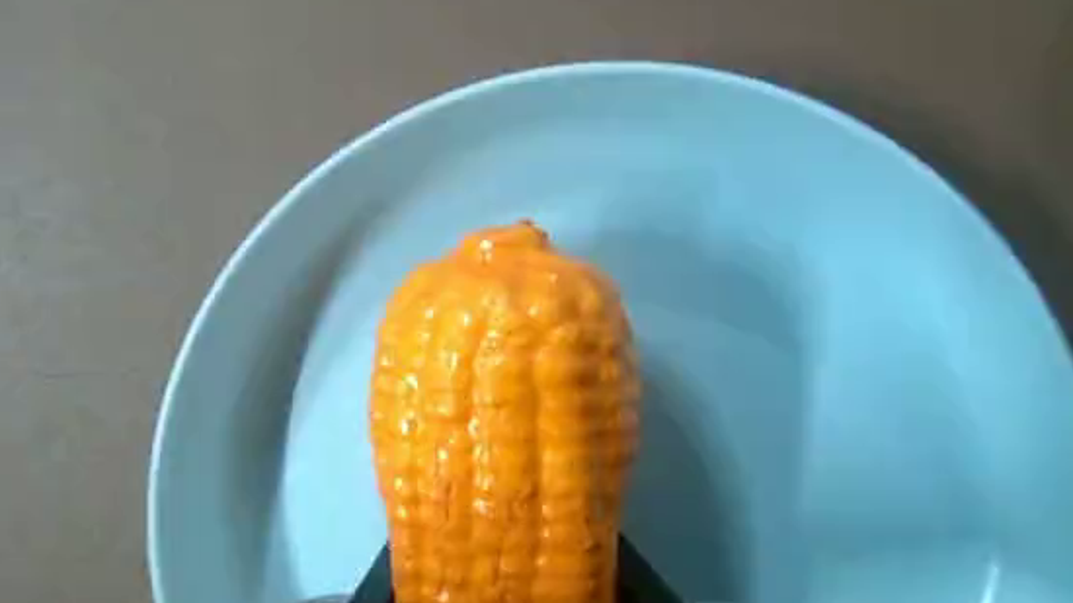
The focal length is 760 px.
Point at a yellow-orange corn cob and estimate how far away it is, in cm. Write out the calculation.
Position in the image: (504, 379)
Opposite edges: (381, 488), (623, 488)
Size in the image = 623 - 381 = 242 px
Real size ≈ 3.9 cm
Depth = focal length * real size / size in the image = 760 * 3.9 / 242 = 12.2 cm
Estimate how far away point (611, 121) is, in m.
0.147
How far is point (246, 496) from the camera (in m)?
0.163
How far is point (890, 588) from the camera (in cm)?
15.8
